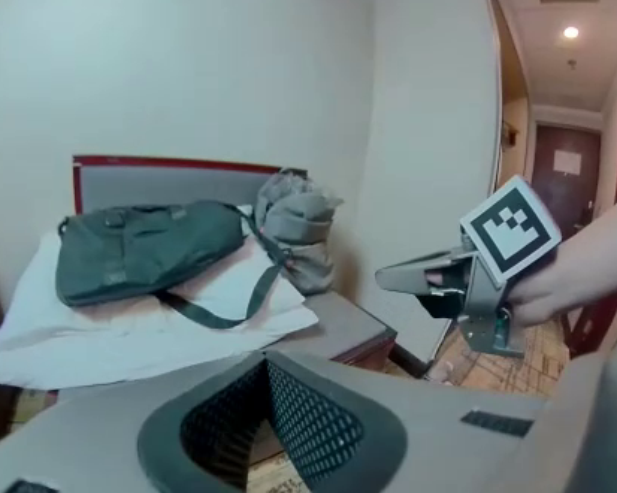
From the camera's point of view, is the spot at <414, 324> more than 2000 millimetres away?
no
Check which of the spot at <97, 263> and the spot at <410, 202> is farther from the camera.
the spot at <410, 202>
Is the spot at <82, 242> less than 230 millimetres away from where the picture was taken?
no
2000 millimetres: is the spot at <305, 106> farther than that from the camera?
no
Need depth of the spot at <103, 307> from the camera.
369 millimetres
